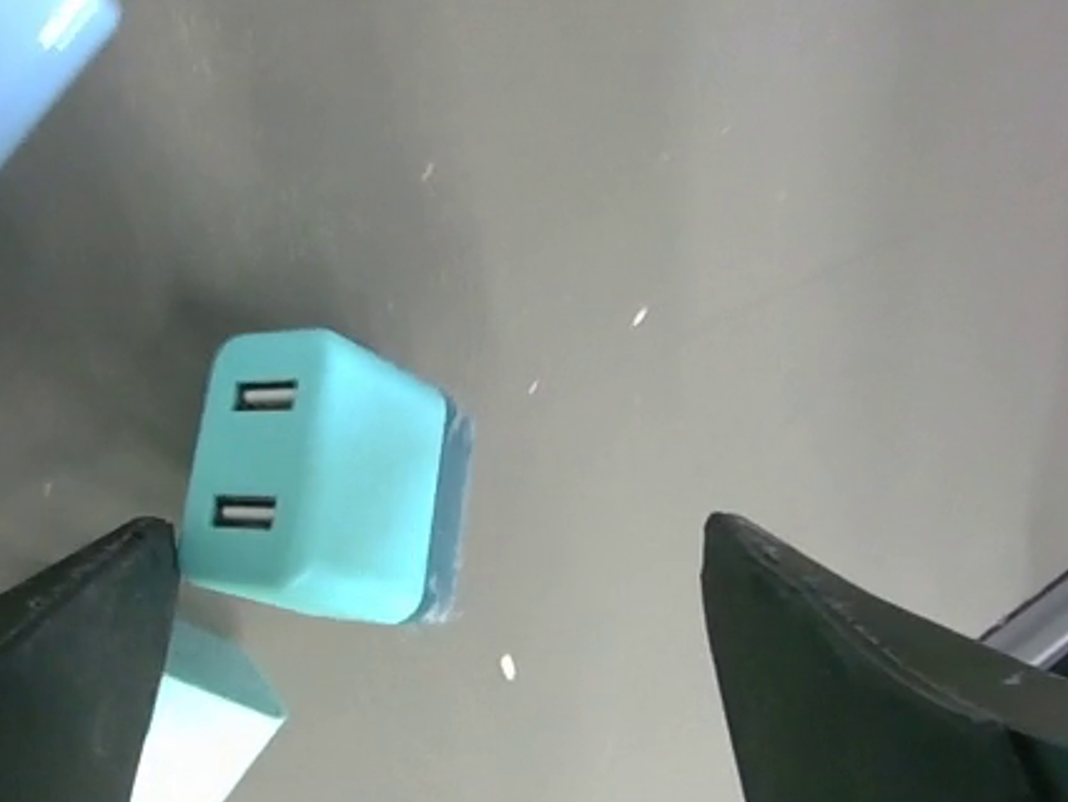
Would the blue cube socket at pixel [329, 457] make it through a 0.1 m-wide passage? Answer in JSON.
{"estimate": true}
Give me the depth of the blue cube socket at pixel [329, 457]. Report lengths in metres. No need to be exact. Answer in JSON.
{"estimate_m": 0.14}
